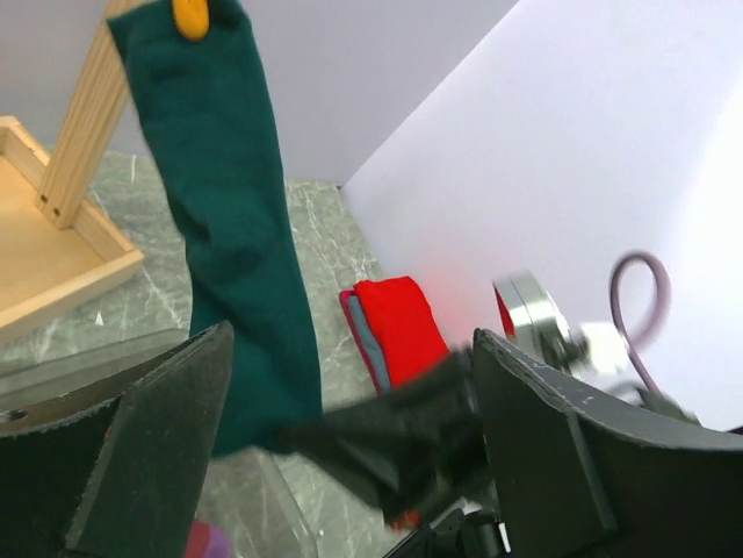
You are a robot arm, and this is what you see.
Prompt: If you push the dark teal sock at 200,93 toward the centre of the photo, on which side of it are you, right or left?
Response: left

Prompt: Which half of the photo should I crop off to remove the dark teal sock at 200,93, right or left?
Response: left

